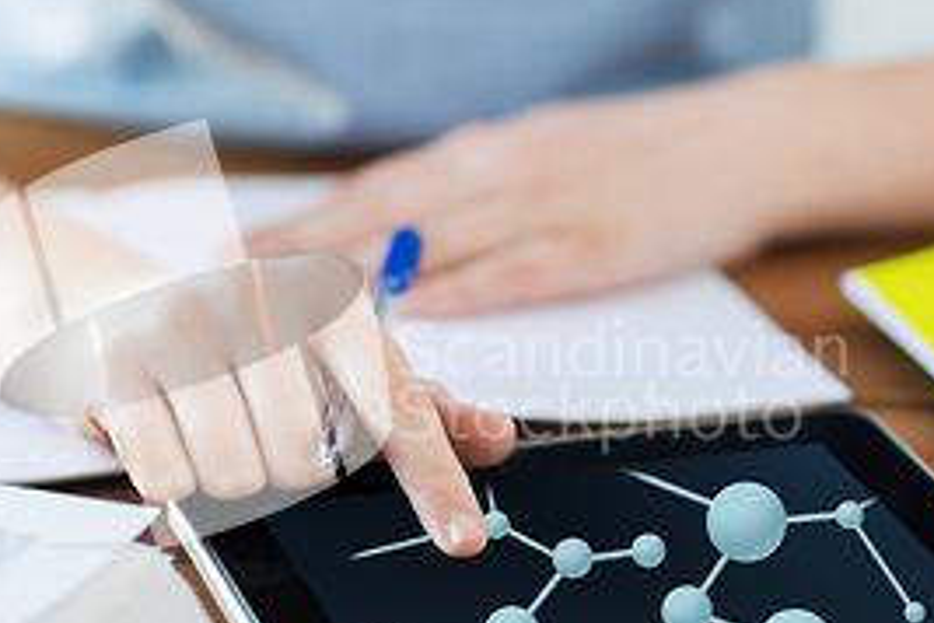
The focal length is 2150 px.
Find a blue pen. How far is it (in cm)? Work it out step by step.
Pixel: (386, 313)
Endpoints: (323, 463), (414, 229)
Apparent size = √((414 - 323)² + (463 - 229)²) = 251 px
Actual size ≈ 6.4 cm
Depth = focal length · actual size / apparent size = 2150 · 6.4 / 251 = 54.8 cm
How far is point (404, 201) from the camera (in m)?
0.583
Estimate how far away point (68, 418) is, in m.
0.493
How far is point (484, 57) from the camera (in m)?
0.703
